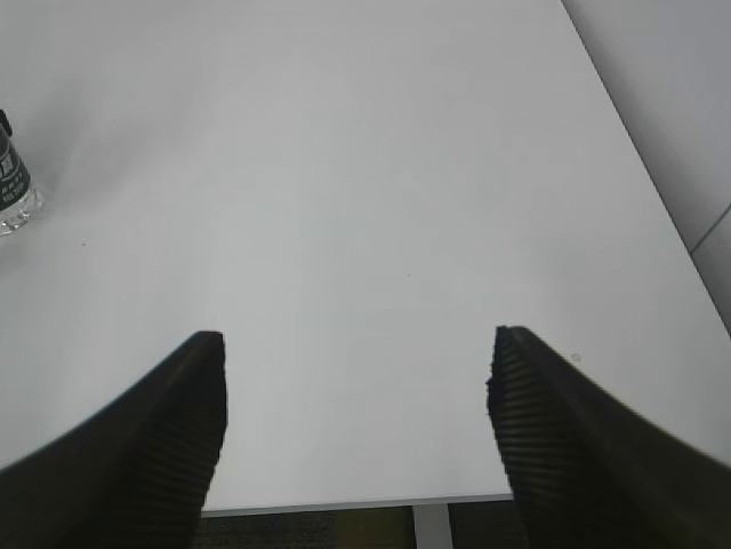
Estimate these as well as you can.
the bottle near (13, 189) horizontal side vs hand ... left
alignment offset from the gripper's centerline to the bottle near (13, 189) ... 0.254 m left, 0.057 m down
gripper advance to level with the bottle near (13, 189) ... 0.309 m
